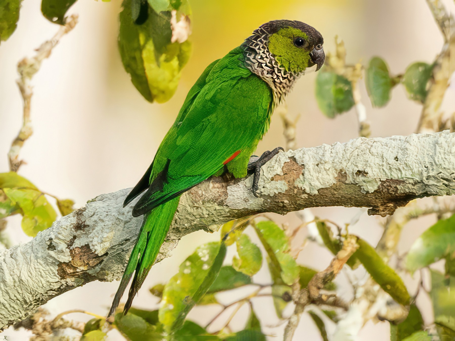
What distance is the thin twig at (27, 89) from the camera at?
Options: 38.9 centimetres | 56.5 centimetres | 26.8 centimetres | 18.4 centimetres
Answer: 38.9 centimetres
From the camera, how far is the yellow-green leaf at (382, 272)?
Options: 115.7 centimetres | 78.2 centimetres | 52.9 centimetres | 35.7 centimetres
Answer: 35.7 centimetres
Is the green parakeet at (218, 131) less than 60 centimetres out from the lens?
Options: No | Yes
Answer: Yes
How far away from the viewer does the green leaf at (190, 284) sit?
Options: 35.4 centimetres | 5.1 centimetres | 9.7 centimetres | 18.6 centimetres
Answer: 35.4 centimetres
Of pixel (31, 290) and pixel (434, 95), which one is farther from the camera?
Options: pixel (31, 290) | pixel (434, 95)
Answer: pixel (434, 95)
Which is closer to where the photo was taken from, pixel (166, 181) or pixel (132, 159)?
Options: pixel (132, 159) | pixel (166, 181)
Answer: pixel (166, 181)
